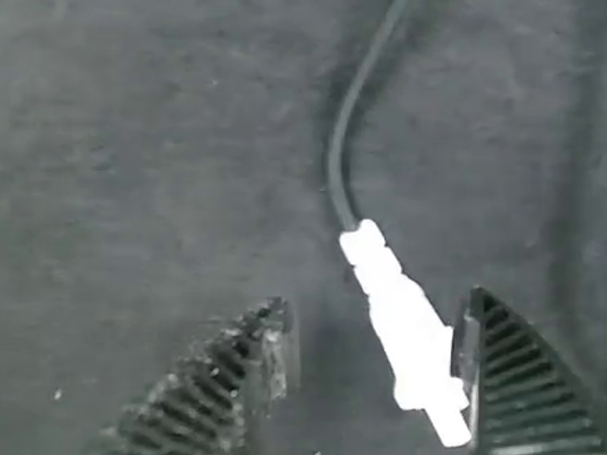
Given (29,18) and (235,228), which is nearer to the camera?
(29,18)

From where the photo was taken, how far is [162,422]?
0.312ft

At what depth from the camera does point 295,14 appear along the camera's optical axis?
11.6 cm

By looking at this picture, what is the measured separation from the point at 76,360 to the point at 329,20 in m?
0.095

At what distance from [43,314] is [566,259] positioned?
120 mm

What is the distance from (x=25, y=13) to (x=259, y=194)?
0.175ft

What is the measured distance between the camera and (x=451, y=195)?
0.136m

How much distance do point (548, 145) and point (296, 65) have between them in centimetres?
5.6

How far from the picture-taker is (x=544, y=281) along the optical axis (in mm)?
149

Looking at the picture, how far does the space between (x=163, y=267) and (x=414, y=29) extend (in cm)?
7.2

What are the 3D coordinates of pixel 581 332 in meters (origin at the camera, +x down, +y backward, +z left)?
(0.027, -0.157, -0.071)

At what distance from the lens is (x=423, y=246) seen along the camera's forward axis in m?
0.142

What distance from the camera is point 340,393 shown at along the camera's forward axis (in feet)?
0.524

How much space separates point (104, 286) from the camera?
0.458ft

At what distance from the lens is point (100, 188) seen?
12.9 cm

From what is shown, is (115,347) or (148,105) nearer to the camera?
(148,105)

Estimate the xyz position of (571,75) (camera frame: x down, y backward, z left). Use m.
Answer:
(-0.031, -0.125, -0.054)

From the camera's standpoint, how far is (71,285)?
13.9cm

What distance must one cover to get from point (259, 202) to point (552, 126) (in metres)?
0.064

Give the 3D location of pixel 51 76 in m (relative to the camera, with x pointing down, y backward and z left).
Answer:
(-0.028, -0.118, 0.046)
